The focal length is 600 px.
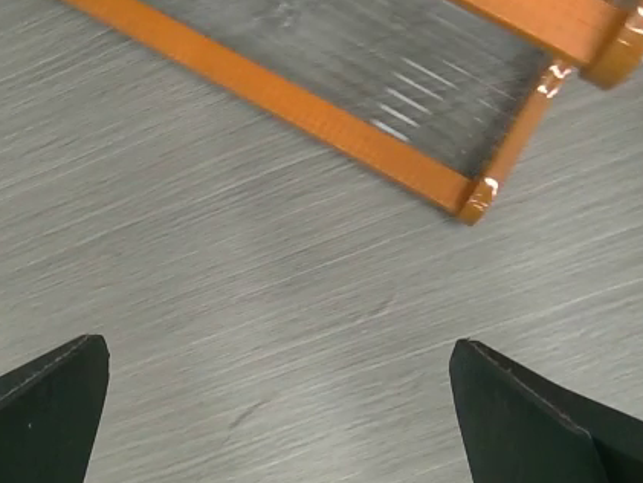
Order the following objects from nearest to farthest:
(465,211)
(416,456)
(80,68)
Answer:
(465,211) → (416,456) → (80,68)

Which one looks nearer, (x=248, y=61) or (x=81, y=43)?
(x=248, y=61)

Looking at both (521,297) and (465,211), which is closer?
(465,211)

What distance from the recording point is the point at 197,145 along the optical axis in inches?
14.55

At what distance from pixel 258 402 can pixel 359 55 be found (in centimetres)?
21.8

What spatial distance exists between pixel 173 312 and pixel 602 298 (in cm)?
25.5

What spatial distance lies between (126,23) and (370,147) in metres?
0.16

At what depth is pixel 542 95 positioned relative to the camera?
32.5 cm

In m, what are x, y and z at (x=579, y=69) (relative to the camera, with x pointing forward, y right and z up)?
(0.202, 0.084, 0.056)

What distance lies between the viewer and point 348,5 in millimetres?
368

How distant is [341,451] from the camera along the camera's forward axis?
355 mm

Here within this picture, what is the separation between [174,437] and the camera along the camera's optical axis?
1.180 feet

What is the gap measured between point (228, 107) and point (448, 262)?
16.3cm

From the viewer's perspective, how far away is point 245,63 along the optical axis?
1.145 ft

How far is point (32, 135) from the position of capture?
0.38 metres

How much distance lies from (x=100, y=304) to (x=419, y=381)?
0.20 m

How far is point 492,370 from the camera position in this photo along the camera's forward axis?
0.12 metres

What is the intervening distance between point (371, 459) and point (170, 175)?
0.697 ft

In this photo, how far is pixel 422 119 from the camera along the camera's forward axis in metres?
0.36

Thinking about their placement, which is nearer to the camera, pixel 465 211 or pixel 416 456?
pixel 465 211

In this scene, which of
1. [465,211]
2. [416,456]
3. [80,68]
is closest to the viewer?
[465,211]

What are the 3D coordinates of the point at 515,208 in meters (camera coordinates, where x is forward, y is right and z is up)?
(0.360, 0.113, 0.019)

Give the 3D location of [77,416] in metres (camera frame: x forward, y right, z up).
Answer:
(0.124, -0.053, -0.038)
